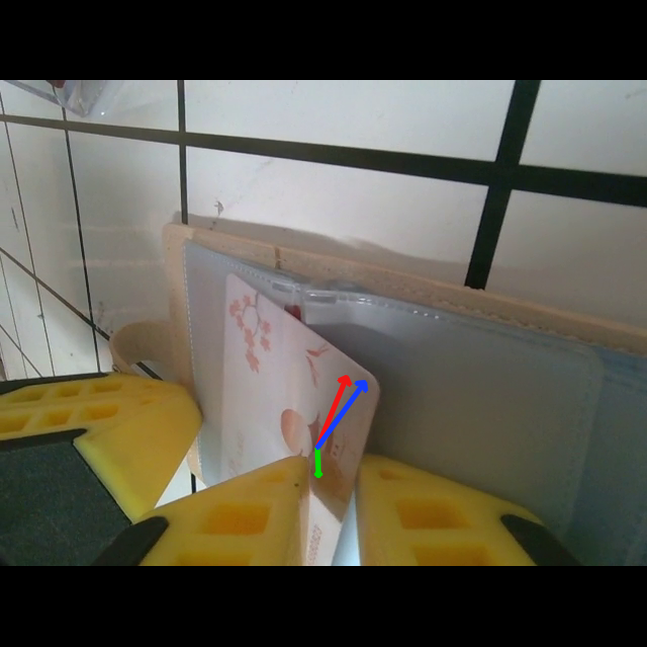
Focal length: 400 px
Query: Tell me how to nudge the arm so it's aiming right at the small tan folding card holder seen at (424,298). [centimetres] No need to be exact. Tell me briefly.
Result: 2 centimetres to the right and 4 centimetres up should do it.
